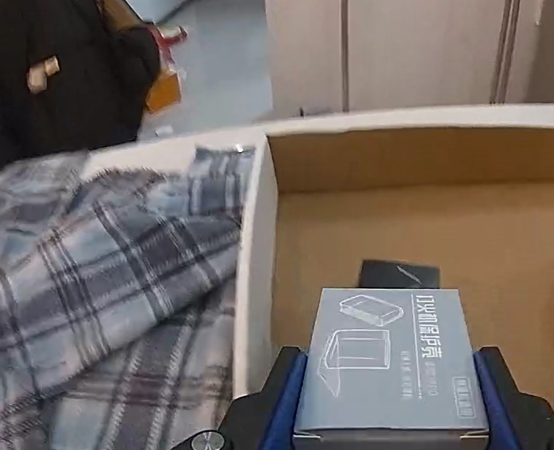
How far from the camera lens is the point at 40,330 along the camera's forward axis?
19.9 cm

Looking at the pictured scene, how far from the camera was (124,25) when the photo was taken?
1.131m

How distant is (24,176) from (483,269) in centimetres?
33.6

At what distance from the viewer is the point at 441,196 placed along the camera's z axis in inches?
9.45

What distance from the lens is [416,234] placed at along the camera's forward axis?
22.1 centimetres

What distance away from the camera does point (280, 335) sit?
0.185m

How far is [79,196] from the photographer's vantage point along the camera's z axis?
10.76 inches

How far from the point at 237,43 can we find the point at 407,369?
2.930 meters

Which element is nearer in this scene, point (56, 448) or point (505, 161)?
point (56, 448)

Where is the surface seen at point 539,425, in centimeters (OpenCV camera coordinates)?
(5.1, 4.1, 7.2)

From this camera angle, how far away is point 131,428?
16.9 centimetres

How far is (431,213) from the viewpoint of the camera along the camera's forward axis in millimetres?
231

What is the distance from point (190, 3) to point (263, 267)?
169.46 inches

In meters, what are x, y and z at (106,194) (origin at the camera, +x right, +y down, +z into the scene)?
(-0.108, -0.019, 0.267)

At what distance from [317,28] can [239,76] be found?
0.990m

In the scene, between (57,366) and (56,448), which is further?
(57,366)

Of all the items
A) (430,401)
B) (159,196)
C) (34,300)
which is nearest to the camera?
(430,401)

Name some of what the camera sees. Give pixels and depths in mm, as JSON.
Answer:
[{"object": "pale blue box", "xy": [393, 370], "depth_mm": 106}, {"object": "shallow cardboard tray", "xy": [257, 232], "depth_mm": 186}]
